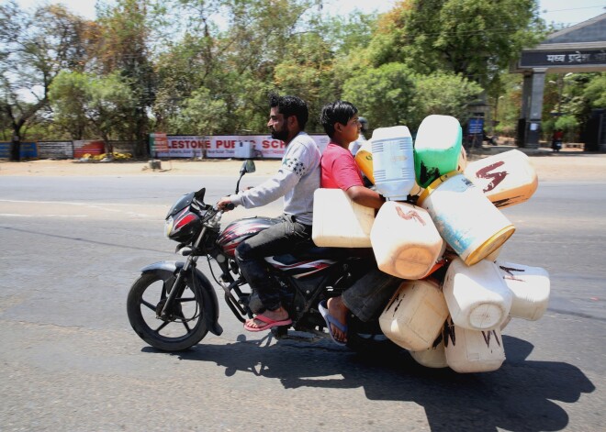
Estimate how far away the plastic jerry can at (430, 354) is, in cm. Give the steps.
Edges: (409, 354), (442, 338)
Actual span ≈ 22.7 cm
Apparent span = √((442 - 409)² + (354 - 338)²) = 37 px
Focal length ≈ 460 px
Distance from the camera = focal length · actual span / apparent span = 460 · 22.7 / 37 = 282.2 cm
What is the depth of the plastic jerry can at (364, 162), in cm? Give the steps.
Edges: (368, 140), (372, 184)
Actual span ≈ 27.3 cm
Apparent span = √((372 - 368)² + (184 - 140)²) = 44 px
Distance from the camera = focal length · actual span / apparent span = 460 · 27.3 / 44 = 285.4 cm
